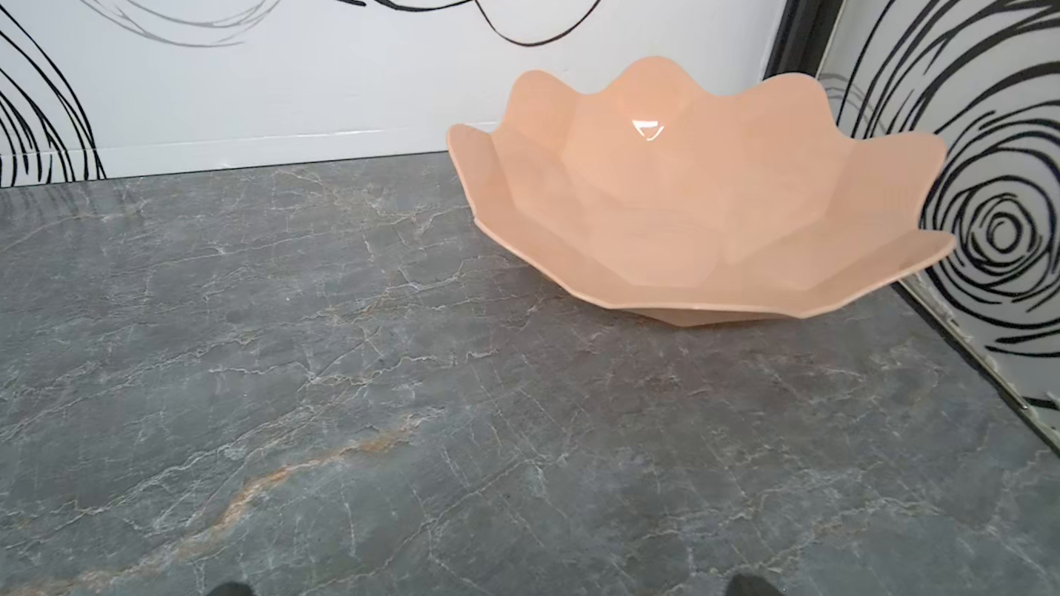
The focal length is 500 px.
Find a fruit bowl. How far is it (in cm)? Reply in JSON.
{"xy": [694, 206], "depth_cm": 33.9}
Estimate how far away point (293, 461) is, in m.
0.22
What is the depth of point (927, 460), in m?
0.21
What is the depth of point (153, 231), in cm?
36.0
